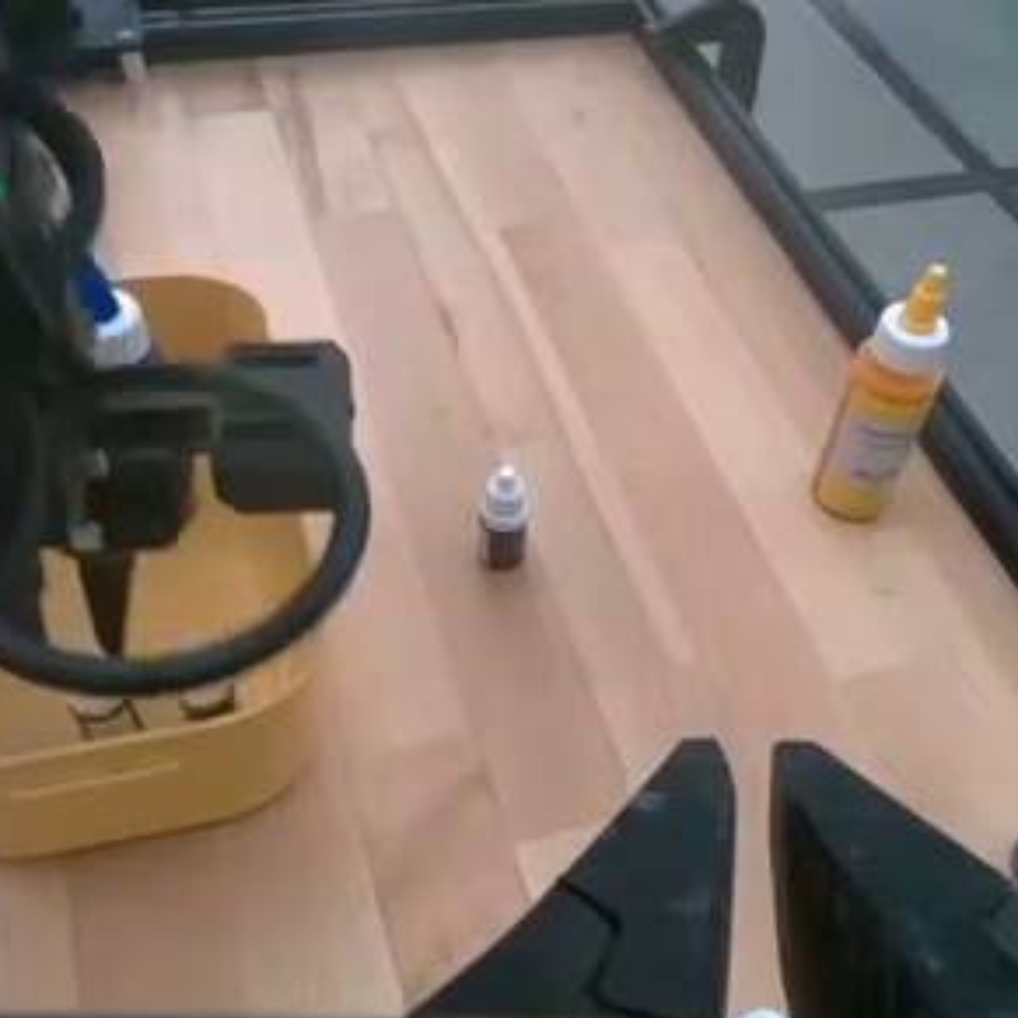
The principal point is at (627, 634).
Input: The camera defines the axes x right, y down, z forward. What's the position of the yellow bottle relative to it in mm?
Output: [106, -89, 451]
